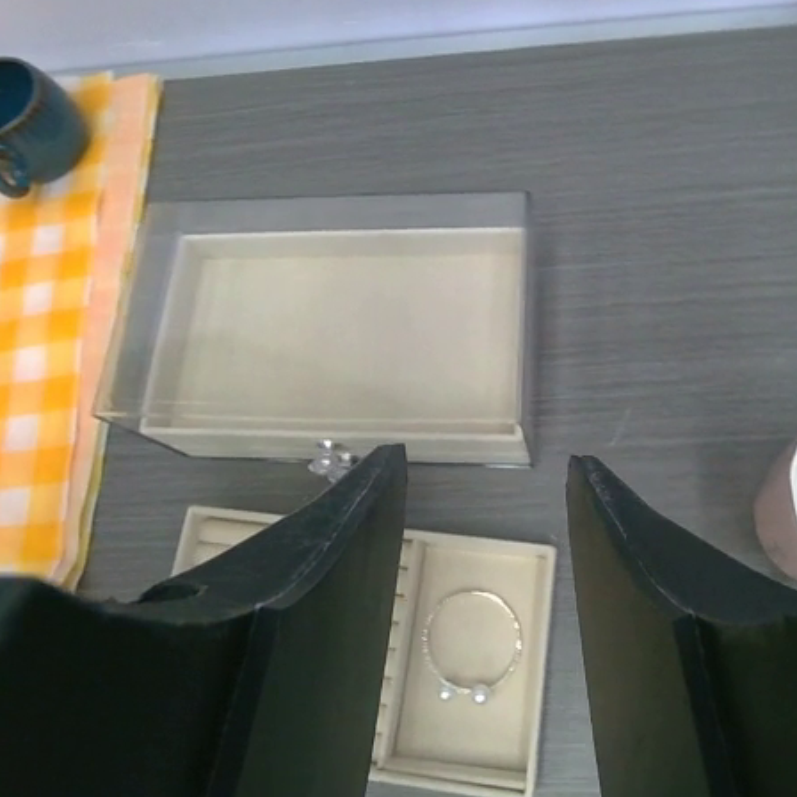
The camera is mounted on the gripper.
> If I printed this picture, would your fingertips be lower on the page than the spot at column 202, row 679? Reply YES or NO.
NO.
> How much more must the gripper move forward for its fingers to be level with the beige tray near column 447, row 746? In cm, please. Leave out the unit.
1.2
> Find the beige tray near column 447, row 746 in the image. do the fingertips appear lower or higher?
Higher.
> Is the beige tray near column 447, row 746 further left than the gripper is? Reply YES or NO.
YES.
